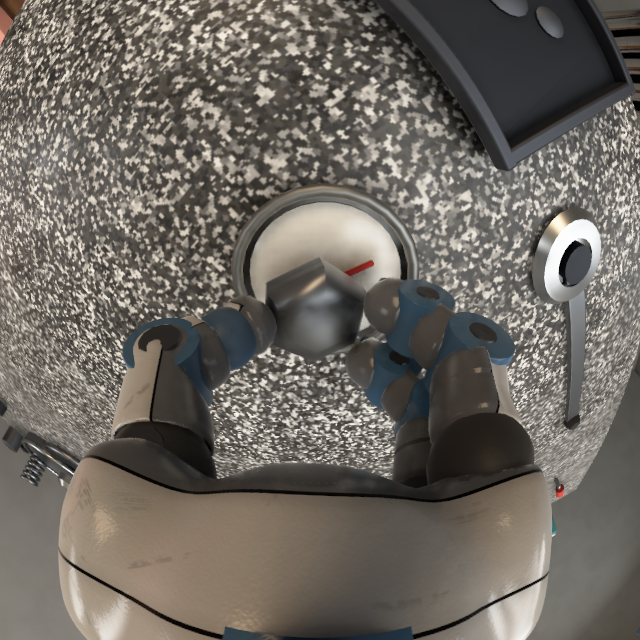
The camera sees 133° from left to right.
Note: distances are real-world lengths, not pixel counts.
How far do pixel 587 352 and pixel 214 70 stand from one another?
1.184 feet

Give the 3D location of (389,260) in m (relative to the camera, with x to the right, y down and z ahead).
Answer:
(0.033, -0.028, 0.128)

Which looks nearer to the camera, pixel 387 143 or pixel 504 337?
pixel 504 337

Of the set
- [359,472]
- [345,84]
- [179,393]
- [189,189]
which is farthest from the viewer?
[189,189]

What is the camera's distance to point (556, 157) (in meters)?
0.097

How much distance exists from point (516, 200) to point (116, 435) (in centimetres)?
19.5

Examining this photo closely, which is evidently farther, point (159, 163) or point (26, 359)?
point (26, 359)

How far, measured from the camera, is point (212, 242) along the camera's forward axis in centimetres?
13.6

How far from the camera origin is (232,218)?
0.422 feet

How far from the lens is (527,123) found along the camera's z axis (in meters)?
0.082

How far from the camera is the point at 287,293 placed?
4.19 inches

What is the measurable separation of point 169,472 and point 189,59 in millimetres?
160

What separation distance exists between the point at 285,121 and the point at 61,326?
0.246 metres

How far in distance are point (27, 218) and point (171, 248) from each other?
145 millimetres

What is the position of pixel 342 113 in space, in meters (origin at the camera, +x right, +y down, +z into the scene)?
(0.010, -0.092, 0.099)

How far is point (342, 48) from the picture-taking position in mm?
80

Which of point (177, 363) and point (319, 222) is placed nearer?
point (177, 363)

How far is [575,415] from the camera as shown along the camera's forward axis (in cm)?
23.5

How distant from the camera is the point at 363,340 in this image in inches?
4.79

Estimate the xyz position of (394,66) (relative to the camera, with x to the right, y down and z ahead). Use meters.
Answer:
(0.033, -0.114, 0.084)

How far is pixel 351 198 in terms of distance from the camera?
108 millimetres

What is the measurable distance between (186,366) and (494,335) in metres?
0.090

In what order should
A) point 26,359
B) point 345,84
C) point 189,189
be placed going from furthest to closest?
1. point 26,359
2. point 189,189
3. point 345,84
